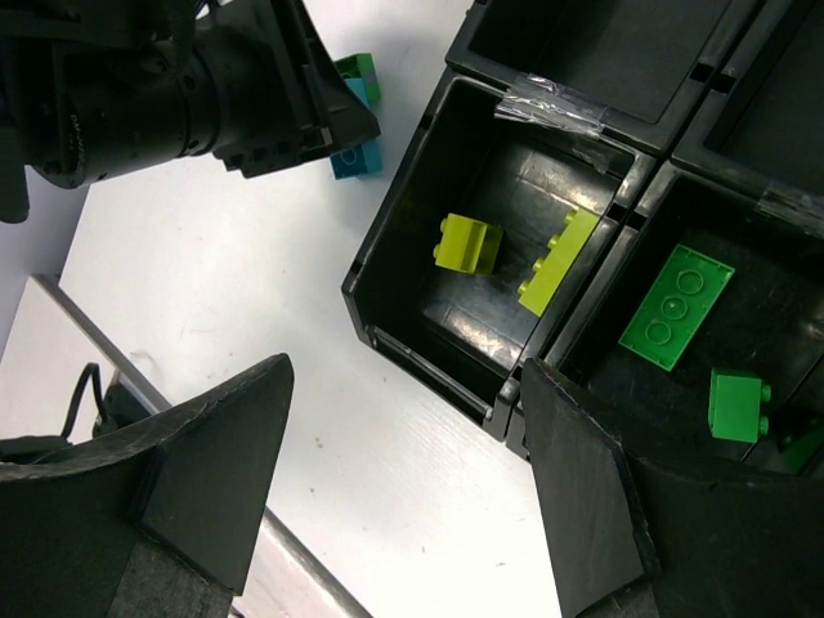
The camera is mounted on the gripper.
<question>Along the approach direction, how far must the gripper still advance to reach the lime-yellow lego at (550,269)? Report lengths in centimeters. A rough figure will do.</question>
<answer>12 centimeters ahead.</answer>
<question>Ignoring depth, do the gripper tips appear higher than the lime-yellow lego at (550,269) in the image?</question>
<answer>No.</answer>
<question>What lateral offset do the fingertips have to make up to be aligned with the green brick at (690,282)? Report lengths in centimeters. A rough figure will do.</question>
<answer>From here, 15 centimeters to the right.</answer>
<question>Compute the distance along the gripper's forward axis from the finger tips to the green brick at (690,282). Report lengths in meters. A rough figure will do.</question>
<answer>0.10 meters.</answer>
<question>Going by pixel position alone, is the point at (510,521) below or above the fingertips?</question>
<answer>In the shot, the point at (510,521) is below the fingertips.</answer>
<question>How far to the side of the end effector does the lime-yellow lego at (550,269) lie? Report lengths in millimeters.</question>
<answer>That's 76 millimeters to the right.</answer>
